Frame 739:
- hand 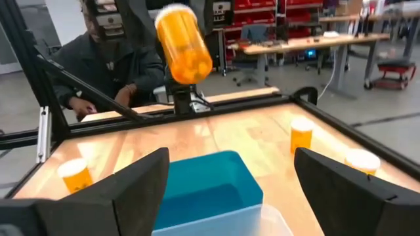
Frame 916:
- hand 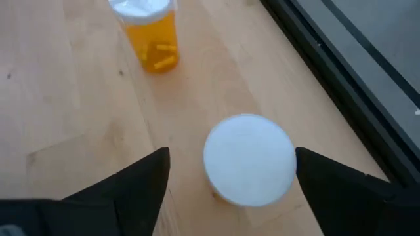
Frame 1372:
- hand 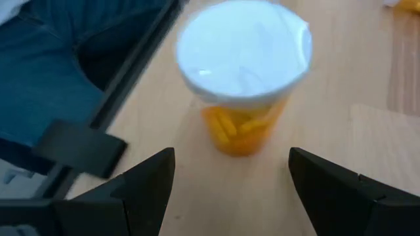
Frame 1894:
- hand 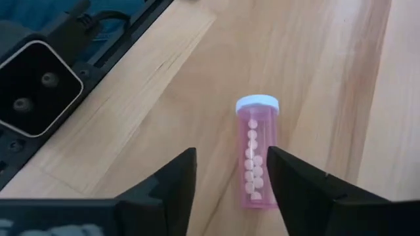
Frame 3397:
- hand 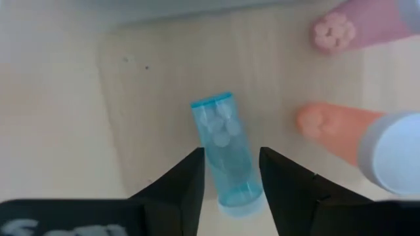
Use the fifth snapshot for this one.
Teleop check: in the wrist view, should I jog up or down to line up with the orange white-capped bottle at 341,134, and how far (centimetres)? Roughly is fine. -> 2 centimetres up.
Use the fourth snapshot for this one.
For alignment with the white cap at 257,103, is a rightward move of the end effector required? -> Yes.
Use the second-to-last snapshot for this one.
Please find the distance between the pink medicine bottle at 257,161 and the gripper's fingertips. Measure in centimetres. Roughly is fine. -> 3 centimetres.
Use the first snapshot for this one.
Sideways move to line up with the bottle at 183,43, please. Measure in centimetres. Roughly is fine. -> 3 centimetres left.
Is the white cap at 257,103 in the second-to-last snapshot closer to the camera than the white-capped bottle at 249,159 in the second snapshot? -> No.
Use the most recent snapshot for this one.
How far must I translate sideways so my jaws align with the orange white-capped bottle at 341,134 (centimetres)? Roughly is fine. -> 4 centimetres right.
